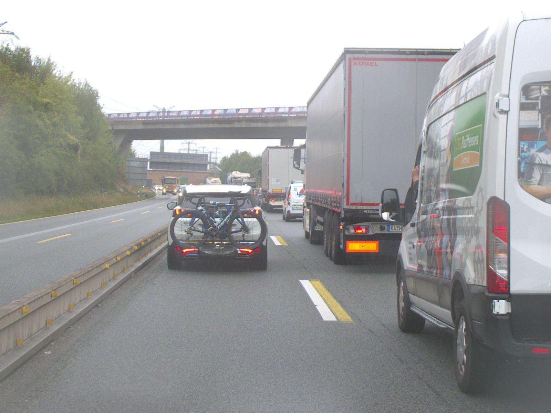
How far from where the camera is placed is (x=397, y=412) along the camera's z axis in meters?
8.19

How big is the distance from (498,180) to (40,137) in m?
66.3

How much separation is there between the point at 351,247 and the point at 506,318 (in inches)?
519

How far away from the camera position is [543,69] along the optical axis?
7595mm

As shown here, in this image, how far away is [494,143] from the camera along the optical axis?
7.92 metres

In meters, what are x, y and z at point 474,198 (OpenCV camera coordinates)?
(1.40, -0.05, 8.34)

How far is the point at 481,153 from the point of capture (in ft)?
27.9

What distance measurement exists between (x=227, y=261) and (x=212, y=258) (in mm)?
394

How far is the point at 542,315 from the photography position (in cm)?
748

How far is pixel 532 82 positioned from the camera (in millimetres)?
7600

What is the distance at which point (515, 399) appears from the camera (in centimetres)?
813

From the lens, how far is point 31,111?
72.0 meters

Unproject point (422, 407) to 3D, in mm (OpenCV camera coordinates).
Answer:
(1029, 1396, 8269)

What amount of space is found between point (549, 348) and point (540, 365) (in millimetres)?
131

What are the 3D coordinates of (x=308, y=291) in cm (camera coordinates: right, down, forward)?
(48, 125, 1746)

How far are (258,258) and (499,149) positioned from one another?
1242 cm

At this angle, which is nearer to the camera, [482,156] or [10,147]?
[482,156]

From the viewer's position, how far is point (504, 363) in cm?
768

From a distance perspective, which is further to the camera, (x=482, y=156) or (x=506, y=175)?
(x=482, y=156)

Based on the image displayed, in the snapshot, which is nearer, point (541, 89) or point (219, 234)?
point (541, 89)

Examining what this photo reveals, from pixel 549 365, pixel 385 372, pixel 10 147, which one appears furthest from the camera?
pixel 10 147

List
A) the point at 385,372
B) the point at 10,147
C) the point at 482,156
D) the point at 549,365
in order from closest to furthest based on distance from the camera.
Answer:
the point at 549,365 → the point at 482,156 → the point at 385,372 → the point at 10,147

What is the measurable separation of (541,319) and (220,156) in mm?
12967
